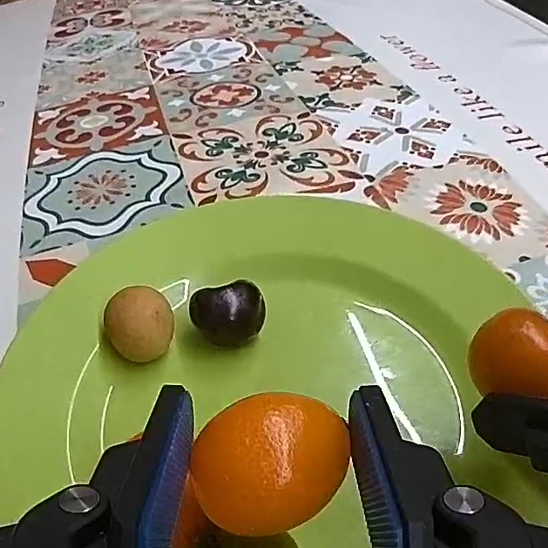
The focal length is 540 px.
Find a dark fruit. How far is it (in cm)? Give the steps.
Location: (226, 313)
Edges: (193, 324), (266, 307)
Apparent size = √((266 − 193)² + (324 − 307)²) = 75 px
Real size ≈ 2.9 cm
Depth = focal length × real size ÷ apparent size = 540 × 2.9 ÷ 75 = 20.9 cm
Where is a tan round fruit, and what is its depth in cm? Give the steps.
Location: (138, 323)
Edges: (138, 285), (138, 364)
Apparent size = 364 − 285 = 79 px
Real size ≈ 3.0 cm
Depth = focal length × real size ÷ apparent size = 540 × 3.0 ÷ 79 = 20.5 cm
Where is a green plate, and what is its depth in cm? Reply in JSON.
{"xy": [321, 265], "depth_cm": 23.7}
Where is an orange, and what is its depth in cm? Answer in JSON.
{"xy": [270, 463], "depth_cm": 10.5}
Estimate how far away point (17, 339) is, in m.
0.195
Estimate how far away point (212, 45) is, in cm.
47.0
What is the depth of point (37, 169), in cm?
32.7
